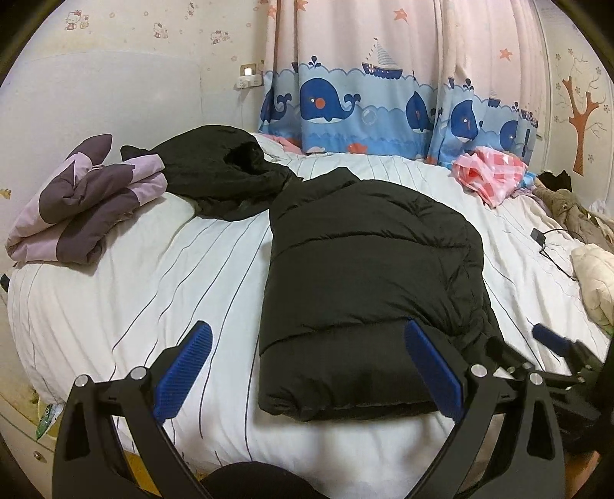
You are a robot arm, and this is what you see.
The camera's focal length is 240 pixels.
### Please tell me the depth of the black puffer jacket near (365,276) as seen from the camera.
It's roughly 18.9 cm from the lens.

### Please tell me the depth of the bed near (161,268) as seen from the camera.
It's roughly 38.9 cm from the lens.

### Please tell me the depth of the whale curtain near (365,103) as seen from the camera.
It's roughly 91.1 cm from the lens.

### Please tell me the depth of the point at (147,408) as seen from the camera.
It's roughly 4.7 cm from the lens.

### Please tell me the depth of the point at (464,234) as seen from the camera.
It's roughly 24.9 cm from the lens.

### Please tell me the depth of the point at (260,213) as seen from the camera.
It's roughly 60.6 cm from the lens.

